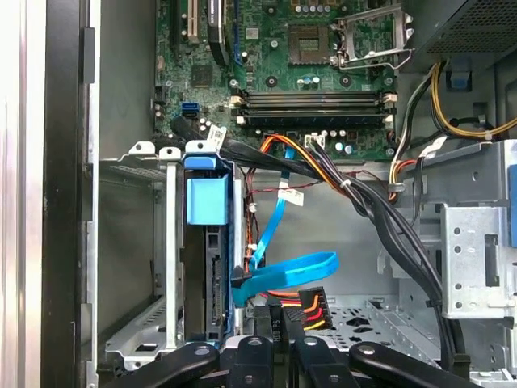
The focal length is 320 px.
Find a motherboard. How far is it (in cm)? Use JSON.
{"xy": [255, 68], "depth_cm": 32.8}
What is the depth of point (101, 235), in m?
0.22
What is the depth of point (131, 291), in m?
0.27
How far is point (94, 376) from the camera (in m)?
0.17
